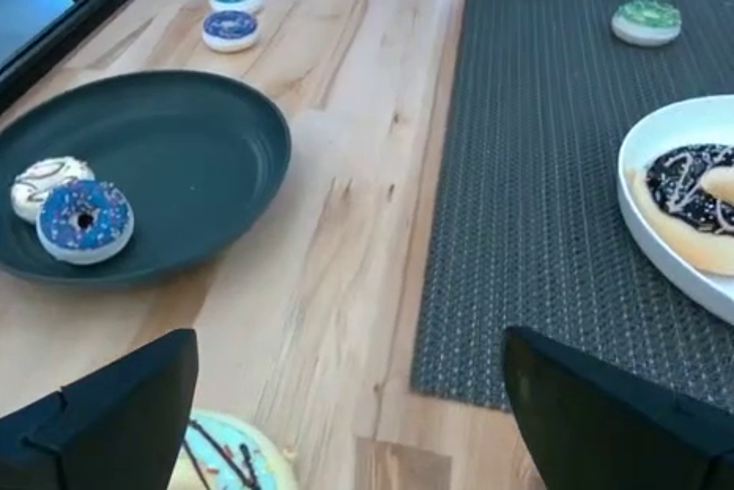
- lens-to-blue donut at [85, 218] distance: 27 centimetres.
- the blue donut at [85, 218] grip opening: 5 centimetres.
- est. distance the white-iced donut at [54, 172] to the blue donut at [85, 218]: 5 centimetres.
